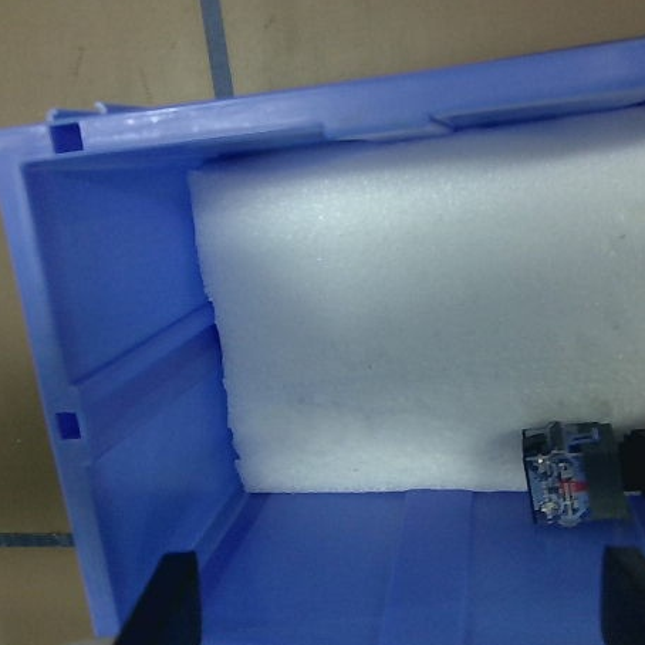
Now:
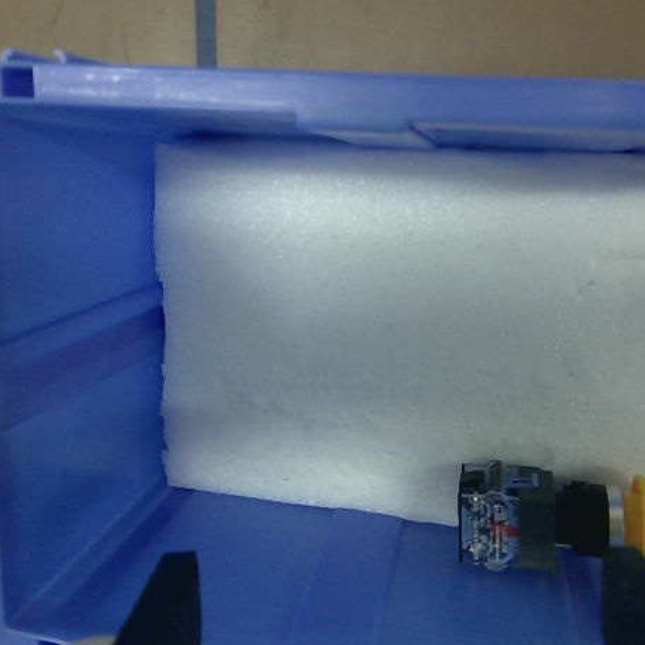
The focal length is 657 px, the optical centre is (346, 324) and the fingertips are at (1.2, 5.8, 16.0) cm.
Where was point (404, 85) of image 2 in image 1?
[418, 81]
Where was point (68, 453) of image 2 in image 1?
[153, 474]
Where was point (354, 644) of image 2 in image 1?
[445, 614]
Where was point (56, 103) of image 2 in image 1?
[103, 151]
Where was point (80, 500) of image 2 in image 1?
[170, 516]
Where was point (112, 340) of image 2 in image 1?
[177, 362]
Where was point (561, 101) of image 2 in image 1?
[570, 72]
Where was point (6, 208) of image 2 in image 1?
[69, 254]
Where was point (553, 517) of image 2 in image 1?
[618, 467]
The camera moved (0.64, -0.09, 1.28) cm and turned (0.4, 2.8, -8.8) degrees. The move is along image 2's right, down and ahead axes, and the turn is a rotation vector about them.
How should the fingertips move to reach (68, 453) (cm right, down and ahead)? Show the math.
Match in image 1: (153, 474)
Lens distortion: small
Without the rotation = (153, 474) rotated by (-0.4, -2.8, 8.8) degrees = (96, 447)
Disparity in x = 96 - 68 = 28 px
Pixels from centre = 96 - 346 = -250 px
Depth = (focal length · move right - pixels from centre · move ahead) / disparity = (657 · 0.64 - (-250) · 1.28) / 28 = (420.48 - (-320)) / 28 = 740.48 / 28 = 26.4 cm
Right of the camera = (x - centre x) · depth / focal length = (68 - 346) · 26.4 / 657 = -11.2 cm
Down from the camera = (y - centre y) · depth / focal length = (453 - 324) · 26.4 / 657 = 5.2 cm
Offset = (right, down, depth) - fingertips = (-11.2, 5.2, 26.4) - (1.2, 5.8, 16.0) = (-12.4, -0.6, 10.4) cm
Between the fingers? no
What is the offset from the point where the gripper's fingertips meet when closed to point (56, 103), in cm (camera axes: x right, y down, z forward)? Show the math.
Match in image 1: (103, 151)
Lens distortion: small
Without the rotation = (103, 151) rotated by (-0.4, -2.8, 8.8) degrees = (96, 115)
Disparity in x = 96 - 56 = 40 px
Pixels from centre = 96 - 346 = -250 px
Depth = (focal length · move right - pixels from centre · move ahead) / disparity = (657 · 0.64 - (-250) · 1.28) / 40 = (420.48 - (-320)) / 40 = 740.48 / 40 = 18.5 cm
Right of the camera = (x - centre x) · depth / focal length = (56 - 346) · 18.5 / 657 = -8.2 cm
Down from the camera = (y - centre y) · depth / focal length = (103 - 324) · 18.5 / 657 = -6.2 cm
Offset = (right, down, depth) - fingertips = (-8.2, -6.2, 18.5) - (1.2, 5.8, 16.0) = (-9.4, -12.0, 2.5) cm
Between the fingers? no
